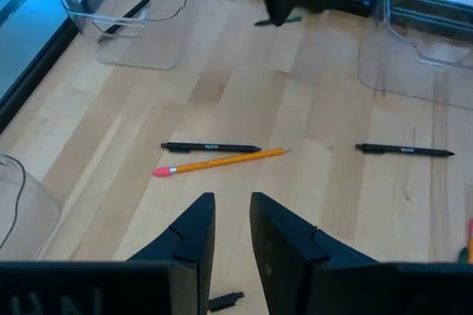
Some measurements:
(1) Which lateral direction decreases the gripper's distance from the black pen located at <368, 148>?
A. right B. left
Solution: A
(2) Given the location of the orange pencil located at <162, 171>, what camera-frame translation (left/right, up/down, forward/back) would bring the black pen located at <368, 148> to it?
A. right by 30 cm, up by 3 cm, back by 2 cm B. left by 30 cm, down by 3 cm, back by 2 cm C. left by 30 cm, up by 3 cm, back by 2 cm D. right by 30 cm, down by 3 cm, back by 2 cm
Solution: B
